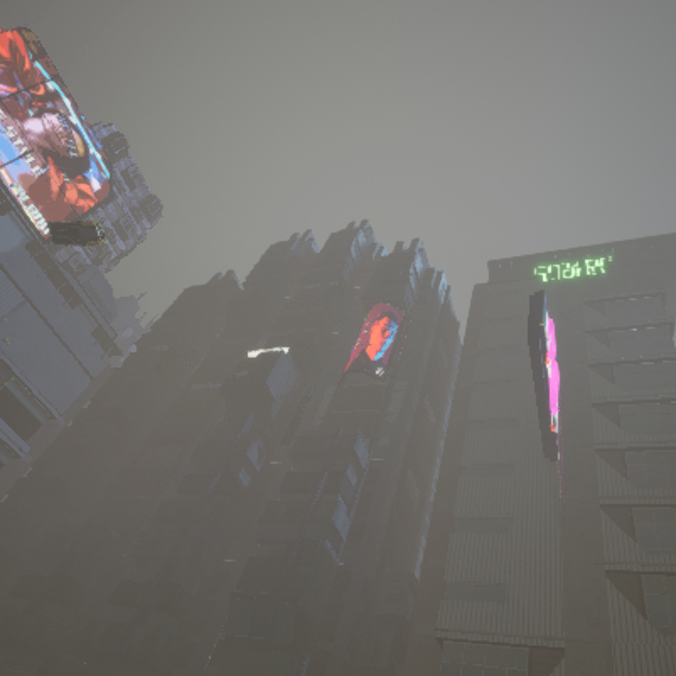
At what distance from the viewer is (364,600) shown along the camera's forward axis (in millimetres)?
42940

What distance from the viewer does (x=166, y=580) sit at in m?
46.0

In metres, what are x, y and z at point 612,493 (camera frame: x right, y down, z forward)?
(22.56, 12.76, 40.87)

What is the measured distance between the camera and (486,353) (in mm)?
61894

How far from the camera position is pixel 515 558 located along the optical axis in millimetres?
39239

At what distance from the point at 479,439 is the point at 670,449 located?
1663cm

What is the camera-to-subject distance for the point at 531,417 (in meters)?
50.8

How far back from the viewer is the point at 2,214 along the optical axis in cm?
6450

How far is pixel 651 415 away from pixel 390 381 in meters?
27.6

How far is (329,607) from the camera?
4154 centimetres

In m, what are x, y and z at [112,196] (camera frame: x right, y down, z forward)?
(-29.37, -18.03, 77.89)

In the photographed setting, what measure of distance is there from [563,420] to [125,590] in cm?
4227

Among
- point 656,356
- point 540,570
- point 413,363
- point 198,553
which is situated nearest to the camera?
point 540,570

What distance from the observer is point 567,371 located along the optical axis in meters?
54.3

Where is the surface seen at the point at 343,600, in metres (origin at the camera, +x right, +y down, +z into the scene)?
(0.50, 21.49, 41.70)

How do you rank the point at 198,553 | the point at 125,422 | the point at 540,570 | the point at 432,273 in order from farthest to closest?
1. the point at 432,273
2. the point at 125,422
3. the point at 198,553
4. the point at 540,570

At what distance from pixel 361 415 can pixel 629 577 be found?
101 ft

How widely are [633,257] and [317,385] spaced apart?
142 ft

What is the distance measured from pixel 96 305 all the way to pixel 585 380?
62.5 metres

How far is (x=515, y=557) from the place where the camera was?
3934 centimetres

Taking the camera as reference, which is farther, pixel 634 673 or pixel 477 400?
pixel 477 400

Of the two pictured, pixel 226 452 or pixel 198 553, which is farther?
pixel 226 452

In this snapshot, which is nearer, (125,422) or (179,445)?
(179,445)
